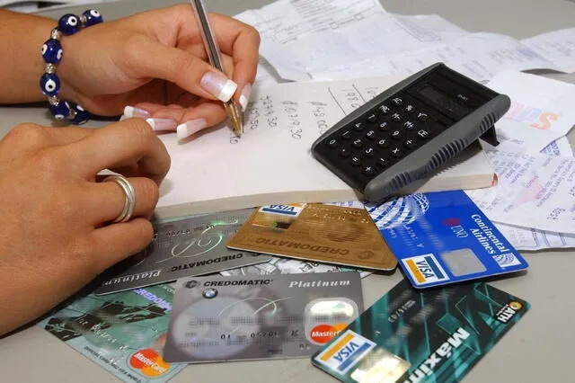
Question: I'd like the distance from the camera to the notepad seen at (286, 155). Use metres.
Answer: The camera is 0.516 metres from the notepad seen at (286, 155).

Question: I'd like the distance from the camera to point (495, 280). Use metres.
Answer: The camera is 0.439 metres from point (495, 280).

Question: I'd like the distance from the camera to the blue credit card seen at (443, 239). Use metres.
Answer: The camera is 0.453 metres from the blue credit card seen at (443, 239).

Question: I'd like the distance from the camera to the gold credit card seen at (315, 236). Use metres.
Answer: The camera is 0.461 metres from the gold credit card seen at (315, 236).

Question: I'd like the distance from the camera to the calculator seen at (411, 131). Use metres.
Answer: The camera is 0.497 metres from the calculator seen at (411, 131).

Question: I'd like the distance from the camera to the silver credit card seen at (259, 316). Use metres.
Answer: The camera is 0.424 metres from the silver credit card seen at (259, 316).

